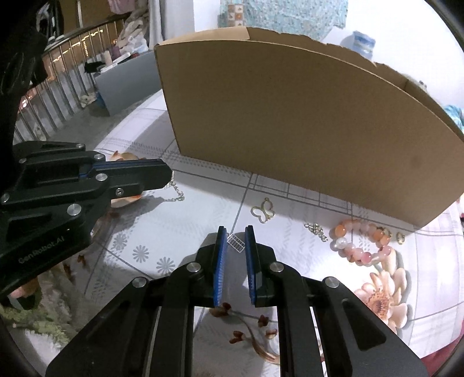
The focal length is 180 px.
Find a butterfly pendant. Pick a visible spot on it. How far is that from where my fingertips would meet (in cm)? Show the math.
Where the fingertips would meet: pixel (238, 242), depth ~ 12.9 cm
Butterfly pendant: pixel (263, 214), depth ~ 13.9 cm
Forward = object depth - fingertip depth = 13.9 - 12.9 = 1.0 cm
Right of the fingertips ~ 2.0 cm
Down from the fingertips ~ -2.0 cm
Distance = sqrt(forward**2 + right**2 + down**2) = sqrt(1.0**2 + 2.0**2 + (-2.0)**2) = 3.0 cm
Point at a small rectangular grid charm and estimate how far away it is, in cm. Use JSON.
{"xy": [236, 242], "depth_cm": 12.7}
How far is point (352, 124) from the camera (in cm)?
8.5
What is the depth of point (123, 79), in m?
0.95
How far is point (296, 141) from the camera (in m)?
0.12
